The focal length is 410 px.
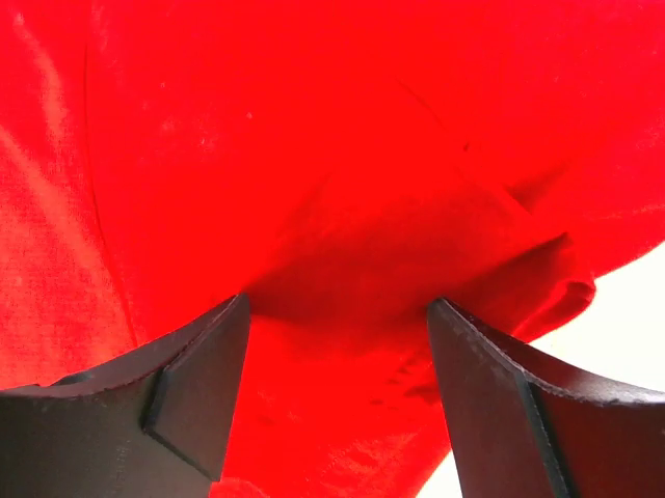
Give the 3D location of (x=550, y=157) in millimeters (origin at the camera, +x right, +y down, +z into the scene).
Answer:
(63, -30, 122)

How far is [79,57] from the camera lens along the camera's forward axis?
117 mm

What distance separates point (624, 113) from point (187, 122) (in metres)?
0.127

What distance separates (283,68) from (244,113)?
17 millimetres

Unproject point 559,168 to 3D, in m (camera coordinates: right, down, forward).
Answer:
(0.067, -0.027, 0.124)

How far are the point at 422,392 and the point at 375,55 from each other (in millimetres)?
120

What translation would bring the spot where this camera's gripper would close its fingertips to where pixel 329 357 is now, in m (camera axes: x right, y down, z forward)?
(-0.003, 0.021, 0.007)

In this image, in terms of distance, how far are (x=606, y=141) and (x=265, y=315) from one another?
0.124 meters

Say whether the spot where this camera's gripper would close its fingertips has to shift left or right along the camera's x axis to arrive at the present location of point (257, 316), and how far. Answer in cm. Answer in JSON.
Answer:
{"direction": "left", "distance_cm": 3.0}

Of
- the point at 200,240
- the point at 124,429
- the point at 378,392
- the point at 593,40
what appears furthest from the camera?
the point at 378,392

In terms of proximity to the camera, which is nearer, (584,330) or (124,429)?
(124,429)

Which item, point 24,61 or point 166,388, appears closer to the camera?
point 166,388

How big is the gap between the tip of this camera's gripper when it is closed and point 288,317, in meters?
0.019

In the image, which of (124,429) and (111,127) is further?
(111,127)

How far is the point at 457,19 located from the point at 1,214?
0.524 feet

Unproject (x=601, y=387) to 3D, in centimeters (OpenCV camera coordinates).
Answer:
(4.3, 2.2, 6.7)

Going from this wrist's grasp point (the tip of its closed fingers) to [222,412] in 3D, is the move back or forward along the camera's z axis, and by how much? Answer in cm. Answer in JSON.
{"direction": "back", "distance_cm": 3.4}

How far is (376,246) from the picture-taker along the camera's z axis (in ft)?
0.446

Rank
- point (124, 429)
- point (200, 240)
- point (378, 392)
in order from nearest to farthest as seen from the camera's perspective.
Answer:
point (124, 429), point (200, 240), point (378, 392)

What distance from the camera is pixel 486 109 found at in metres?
0.118

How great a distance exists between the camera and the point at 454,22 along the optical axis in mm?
107

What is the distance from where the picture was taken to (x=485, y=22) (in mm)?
107

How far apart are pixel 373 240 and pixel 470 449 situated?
0.067m

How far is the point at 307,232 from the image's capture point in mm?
135

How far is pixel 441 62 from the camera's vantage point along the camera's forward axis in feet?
0.367

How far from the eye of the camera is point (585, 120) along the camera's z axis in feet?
0.383

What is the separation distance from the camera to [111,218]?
13.4cm
